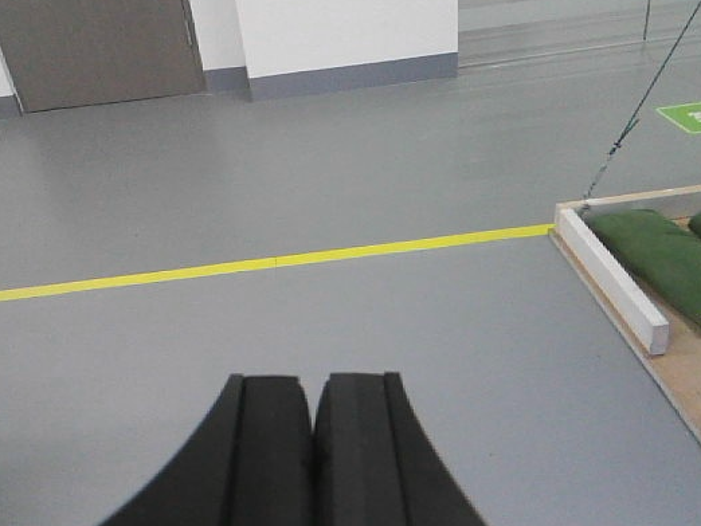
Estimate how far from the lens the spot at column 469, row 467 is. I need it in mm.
1190 mm from the camera.

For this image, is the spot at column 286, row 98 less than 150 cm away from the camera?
no

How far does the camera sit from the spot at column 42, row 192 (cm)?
It's roughly 238.5 cm from the lens.

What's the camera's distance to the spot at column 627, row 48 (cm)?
Roughly 305.7 cm from the viewpoint.

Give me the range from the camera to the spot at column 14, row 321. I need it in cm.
Its depth is about 170.5 cm.

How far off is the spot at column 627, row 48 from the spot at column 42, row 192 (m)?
approx 2.558 m

